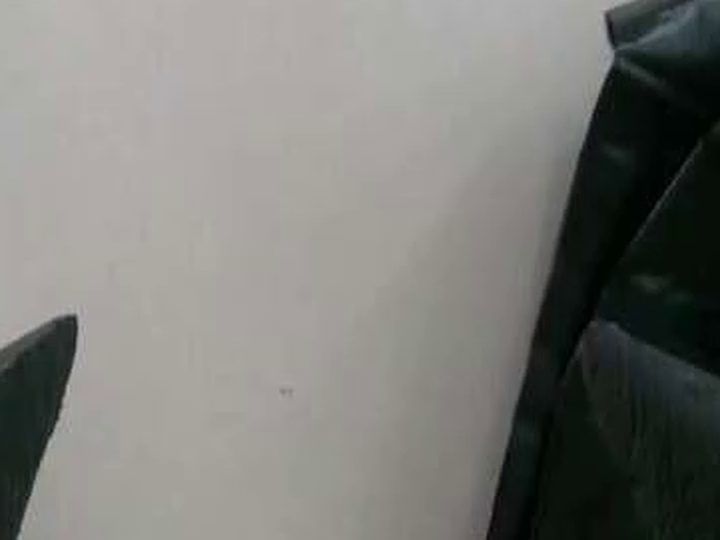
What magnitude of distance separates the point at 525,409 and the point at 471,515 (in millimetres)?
81

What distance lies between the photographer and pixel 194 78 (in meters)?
0.396

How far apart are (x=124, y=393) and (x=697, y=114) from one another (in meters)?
0.338

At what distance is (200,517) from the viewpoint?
395 millimetres

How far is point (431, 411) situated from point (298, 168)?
0.461 ft

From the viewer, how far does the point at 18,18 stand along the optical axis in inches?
15.14

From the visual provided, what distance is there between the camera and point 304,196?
0.402 m

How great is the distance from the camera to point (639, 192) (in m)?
0.354

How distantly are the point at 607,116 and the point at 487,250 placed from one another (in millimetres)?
90

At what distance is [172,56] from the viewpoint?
0.394m

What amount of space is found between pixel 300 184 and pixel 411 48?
3.58 inches

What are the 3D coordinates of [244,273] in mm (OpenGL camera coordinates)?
(-73, -2, -399)

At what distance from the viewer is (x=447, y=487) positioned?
1.345 feet

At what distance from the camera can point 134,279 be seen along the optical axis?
392mm

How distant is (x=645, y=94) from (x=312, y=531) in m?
0.261

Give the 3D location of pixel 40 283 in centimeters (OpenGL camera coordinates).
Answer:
(-20.2, -0.6, -38.6)

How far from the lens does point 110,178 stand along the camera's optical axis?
39.1 centimetres

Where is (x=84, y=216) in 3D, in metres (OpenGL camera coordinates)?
(-0.172, 0.026, -0.389)
